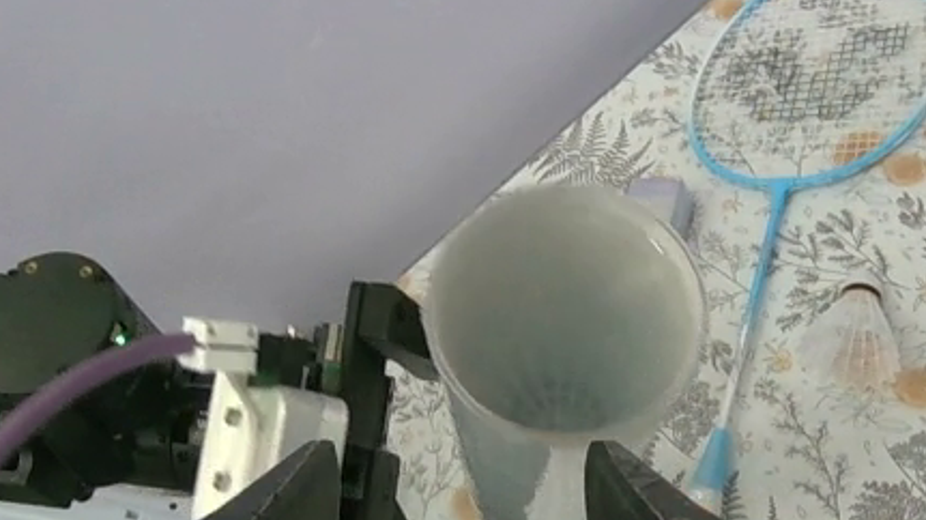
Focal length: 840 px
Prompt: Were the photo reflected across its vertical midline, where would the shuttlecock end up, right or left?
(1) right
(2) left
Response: (2) left

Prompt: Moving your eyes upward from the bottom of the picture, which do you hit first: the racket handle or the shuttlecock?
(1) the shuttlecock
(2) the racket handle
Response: (2) the racket handle

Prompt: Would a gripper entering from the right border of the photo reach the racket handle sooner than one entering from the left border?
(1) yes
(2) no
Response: (1) yes

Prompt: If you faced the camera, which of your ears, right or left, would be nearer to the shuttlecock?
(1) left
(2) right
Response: (1) left

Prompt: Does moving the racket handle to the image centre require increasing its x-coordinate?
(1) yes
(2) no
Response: (2) no

